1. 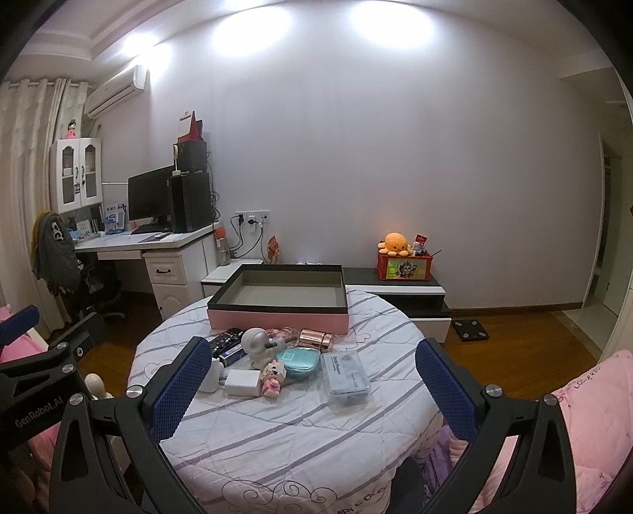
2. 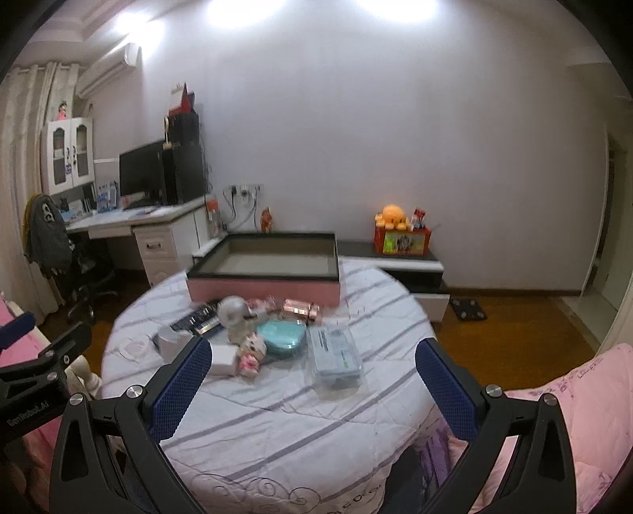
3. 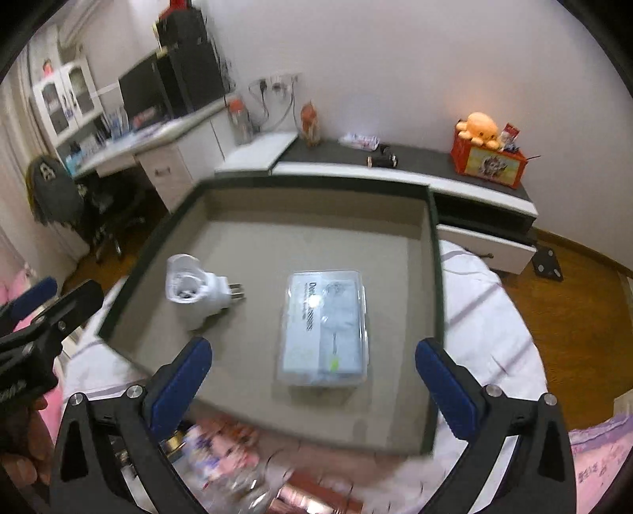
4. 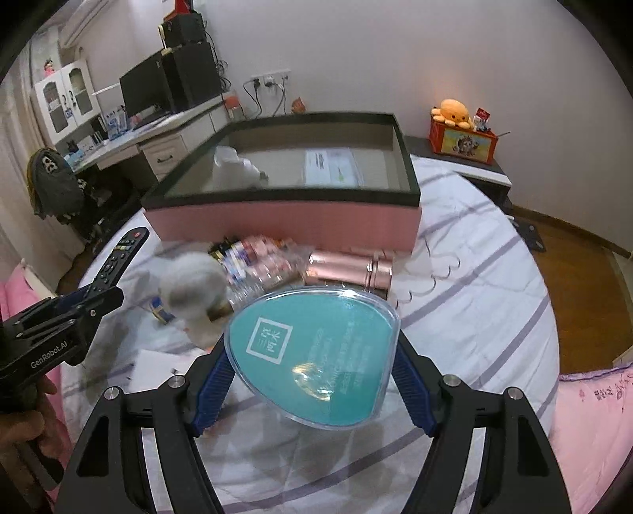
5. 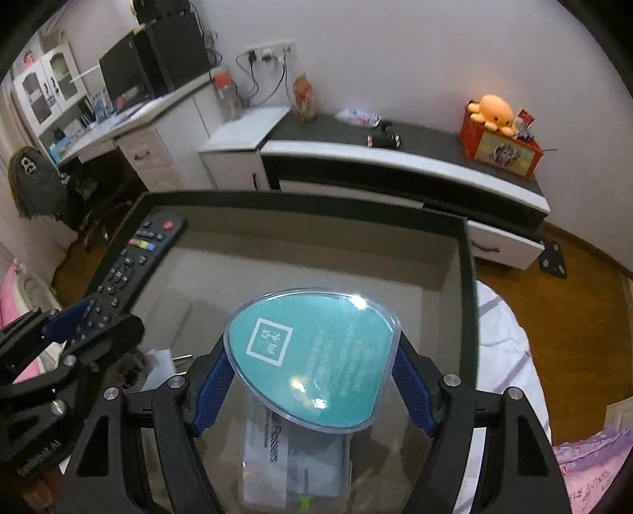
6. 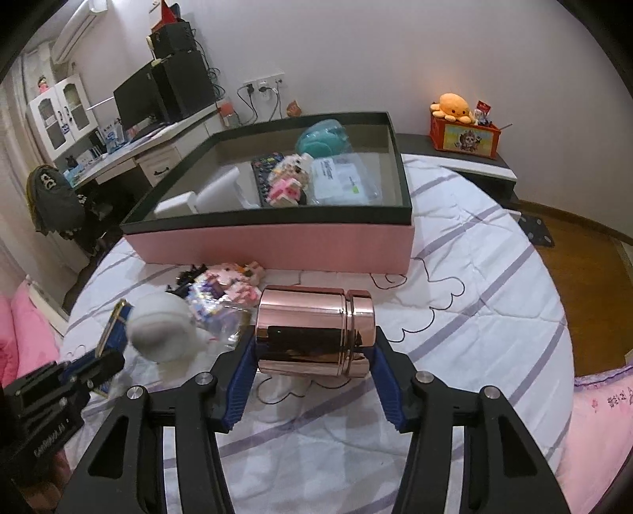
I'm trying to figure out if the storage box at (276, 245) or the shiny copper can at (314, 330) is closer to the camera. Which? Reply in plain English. Of the storage box at (276, 245) and the shiny copper can at (314, 330), the camera is closer to the shiny copper can.
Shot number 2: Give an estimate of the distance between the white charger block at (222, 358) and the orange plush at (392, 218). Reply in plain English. From the white charger block at (222, 358) to the orange plush at (392, 218) it is 1.257 metres.
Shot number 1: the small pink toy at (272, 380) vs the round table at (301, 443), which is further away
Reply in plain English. Of the small pink toy at (272, 380) and the round table at (301, 443), the more distant from the viewpoint is the small pink toy.
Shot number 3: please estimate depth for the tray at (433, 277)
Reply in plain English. The depth of the tray at (433, 277) is 0.169 metres.
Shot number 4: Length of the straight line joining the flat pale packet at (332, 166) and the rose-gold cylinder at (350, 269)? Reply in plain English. The real-world distance between the flat pale packet at (332, 166) and the rose-gold cylinder at (350, 269) is approximately 0.142 metres.
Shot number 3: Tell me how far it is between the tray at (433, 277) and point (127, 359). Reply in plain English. The vector from the tray at (433, 277) to point (127, 359) has a length of 0.252 metres.
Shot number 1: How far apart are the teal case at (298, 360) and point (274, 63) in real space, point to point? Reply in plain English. The 3D distance between the teal case at (298, 360) and point (274, 63) comes to 1.812 metres.
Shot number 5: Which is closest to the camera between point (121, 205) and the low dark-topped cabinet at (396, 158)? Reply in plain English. In the depth comparison of point (121, 205) and the low dark-topped cabinet at (396, 158), the closer one is the low dark-topped cabinet at (396, 158).
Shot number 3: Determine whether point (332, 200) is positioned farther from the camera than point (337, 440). yes
